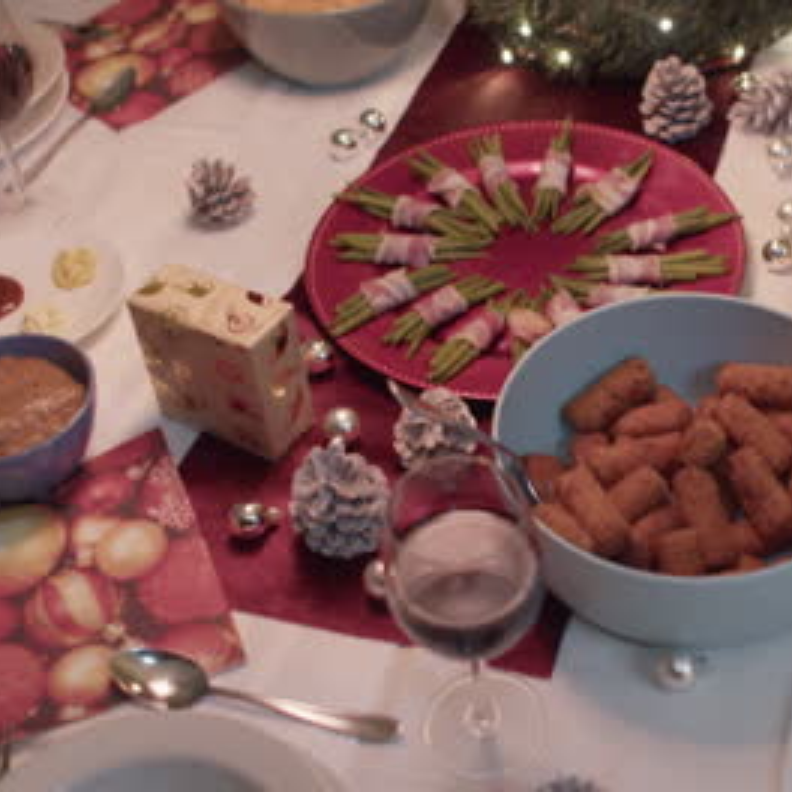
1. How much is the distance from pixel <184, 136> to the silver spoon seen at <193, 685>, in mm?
568 millimetres.
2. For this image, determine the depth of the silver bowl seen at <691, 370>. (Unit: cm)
128.3 centimetres.
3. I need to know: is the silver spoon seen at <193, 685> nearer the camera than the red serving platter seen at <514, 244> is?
Yes.
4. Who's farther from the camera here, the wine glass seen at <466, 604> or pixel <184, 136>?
Pixel <184, 136>.
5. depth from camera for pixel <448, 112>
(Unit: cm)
154.9 centimetres.
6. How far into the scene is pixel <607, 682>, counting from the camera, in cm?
112.4 centimetres.
